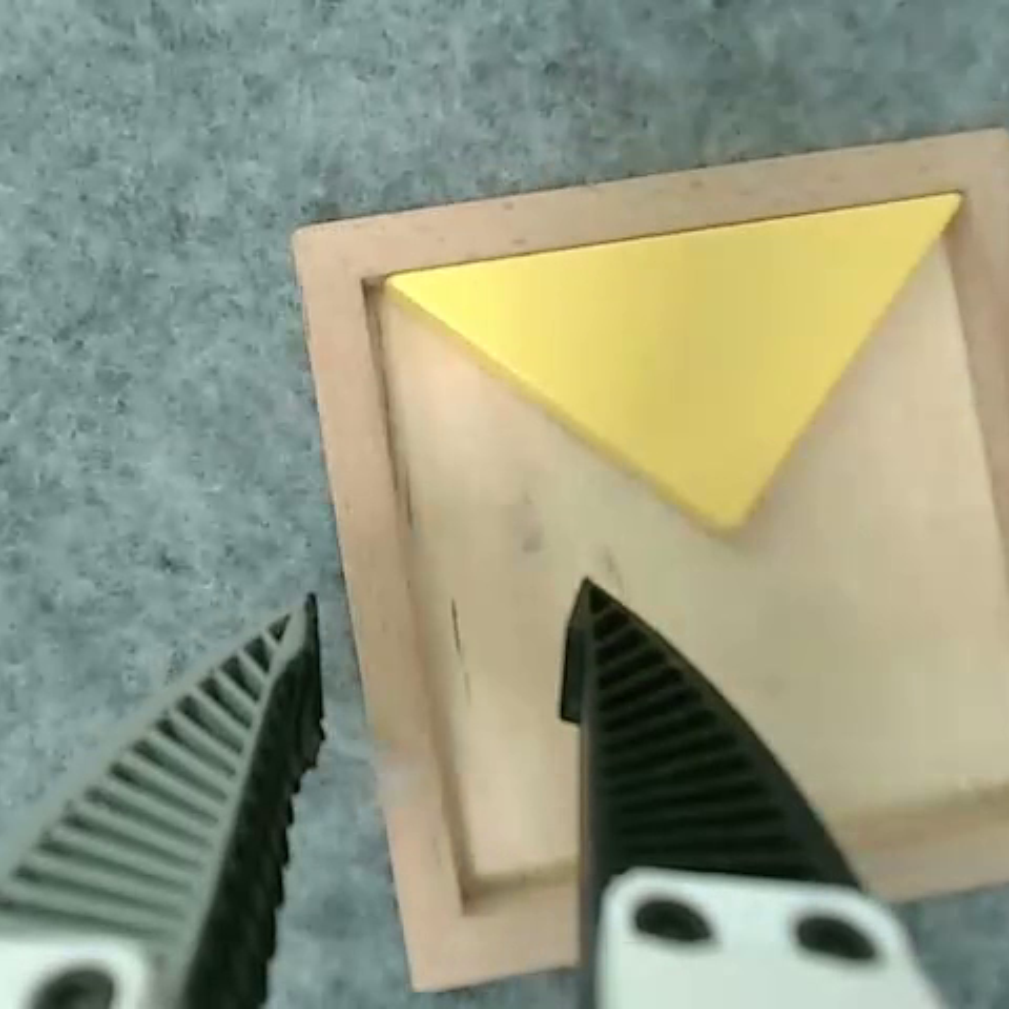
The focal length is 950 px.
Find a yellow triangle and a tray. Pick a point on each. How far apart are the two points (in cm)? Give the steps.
Yellow triangle: at (692, 347), depth ≈ 15.3 cm
Tray: at (396, 686), depth ≈ 15.5 cm
Difference in the image plane ≈ 7.3 cm
Depth difference = 15.5 - 15.3 = 0.2 cm
Distance = sqrt(difference in the image plane^2 + depth difference^2) = sqrt(7.3^2 + 0.2^2) = 7.3 cm
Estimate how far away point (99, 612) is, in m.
0.16
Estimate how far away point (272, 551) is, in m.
0.16
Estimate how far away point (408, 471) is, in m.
0.16
